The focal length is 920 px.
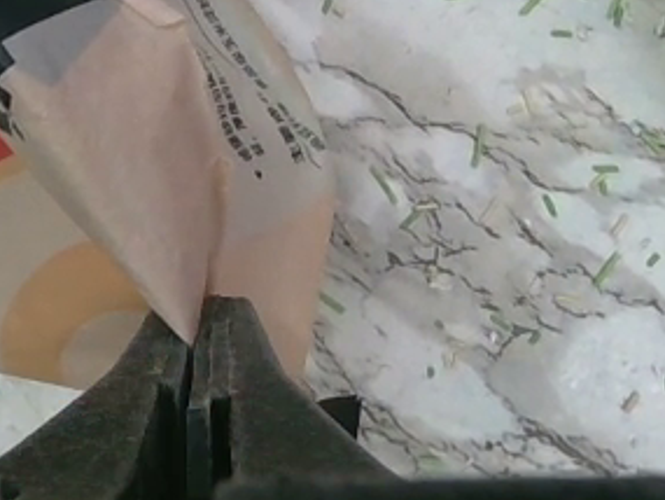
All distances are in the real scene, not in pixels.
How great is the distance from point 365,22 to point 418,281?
79 mm

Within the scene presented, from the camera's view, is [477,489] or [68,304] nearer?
[477,489]

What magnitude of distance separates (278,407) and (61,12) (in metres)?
0.07

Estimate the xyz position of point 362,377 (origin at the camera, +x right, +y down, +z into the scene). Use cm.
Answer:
(0.8, 3.8, 27.9)

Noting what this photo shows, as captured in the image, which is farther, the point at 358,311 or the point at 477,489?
the point at 358,311

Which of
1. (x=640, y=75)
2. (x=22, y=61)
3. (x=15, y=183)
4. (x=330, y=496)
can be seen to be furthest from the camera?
(x=640, y=75)

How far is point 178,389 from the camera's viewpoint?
0.10 metres

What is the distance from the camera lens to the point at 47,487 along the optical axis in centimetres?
7.6

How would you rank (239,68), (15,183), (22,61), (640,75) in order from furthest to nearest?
(640,75) > (239,68) > (15,183) > (22,61)

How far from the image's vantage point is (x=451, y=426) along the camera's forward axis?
0.28 meters

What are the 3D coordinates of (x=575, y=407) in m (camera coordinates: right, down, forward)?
(0.070, 0.046, 0.279)

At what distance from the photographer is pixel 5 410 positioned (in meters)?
0.28

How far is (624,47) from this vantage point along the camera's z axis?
27.5 cm

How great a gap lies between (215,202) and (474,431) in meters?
0.16

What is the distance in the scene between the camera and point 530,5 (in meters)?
0.28

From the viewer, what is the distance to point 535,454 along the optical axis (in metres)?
0.28

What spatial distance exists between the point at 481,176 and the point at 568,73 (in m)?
0.04

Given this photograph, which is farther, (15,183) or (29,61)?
(15,183)

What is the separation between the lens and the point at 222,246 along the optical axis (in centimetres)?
15.0

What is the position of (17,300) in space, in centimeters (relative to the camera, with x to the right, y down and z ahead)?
(-5.8, 0.9, 16.5)

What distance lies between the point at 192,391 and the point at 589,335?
190 mm

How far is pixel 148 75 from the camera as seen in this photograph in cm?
13.4
